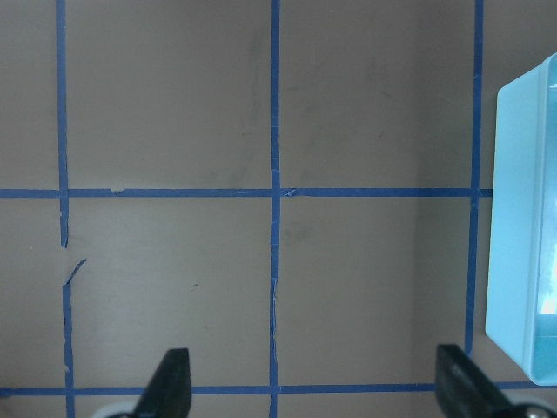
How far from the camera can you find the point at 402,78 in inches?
18.36

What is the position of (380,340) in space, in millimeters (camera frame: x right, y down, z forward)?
(118, 162, 488)

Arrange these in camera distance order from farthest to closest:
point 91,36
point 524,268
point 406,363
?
1. point 406,363
2. point 91,36
3. point 524,268

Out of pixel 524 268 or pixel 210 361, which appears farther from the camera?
pixel 210 361

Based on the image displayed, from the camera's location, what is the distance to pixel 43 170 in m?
0.46

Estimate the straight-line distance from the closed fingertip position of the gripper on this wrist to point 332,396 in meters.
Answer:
0.38

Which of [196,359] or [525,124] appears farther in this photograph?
[196,359]

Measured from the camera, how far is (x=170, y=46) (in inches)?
17.99

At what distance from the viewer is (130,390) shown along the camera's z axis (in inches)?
19.13

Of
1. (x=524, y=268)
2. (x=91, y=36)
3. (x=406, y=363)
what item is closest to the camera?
(x=524, y=268)

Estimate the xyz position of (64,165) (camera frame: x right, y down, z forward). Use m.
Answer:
(-0.253, -0.047, 0.464)

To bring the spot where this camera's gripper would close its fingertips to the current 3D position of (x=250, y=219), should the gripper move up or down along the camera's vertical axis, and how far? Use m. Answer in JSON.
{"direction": "up", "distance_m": 0.045}

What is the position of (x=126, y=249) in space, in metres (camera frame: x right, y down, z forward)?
(-0.185, 0.051, 0.473)

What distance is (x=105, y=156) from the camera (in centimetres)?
46.5

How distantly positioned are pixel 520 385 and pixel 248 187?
415mm

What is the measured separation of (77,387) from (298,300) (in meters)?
0.29

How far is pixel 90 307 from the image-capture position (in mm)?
477

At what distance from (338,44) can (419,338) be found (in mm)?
362

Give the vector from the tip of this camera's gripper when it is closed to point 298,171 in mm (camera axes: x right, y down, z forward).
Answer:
(7, -101, 312)

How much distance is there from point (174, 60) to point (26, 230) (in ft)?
0.86

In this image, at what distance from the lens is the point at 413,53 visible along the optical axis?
46.4 centimetres

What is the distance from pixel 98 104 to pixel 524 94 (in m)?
0.46

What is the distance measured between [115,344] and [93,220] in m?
0.15

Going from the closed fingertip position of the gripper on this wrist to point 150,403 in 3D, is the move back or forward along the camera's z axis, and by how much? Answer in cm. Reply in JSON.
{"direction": "back", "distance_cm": 5.0}

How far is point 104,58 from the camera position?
45.6 cm

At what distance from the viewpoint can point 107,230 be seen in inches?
18.54

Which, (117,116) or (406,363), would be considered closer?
(117,116)
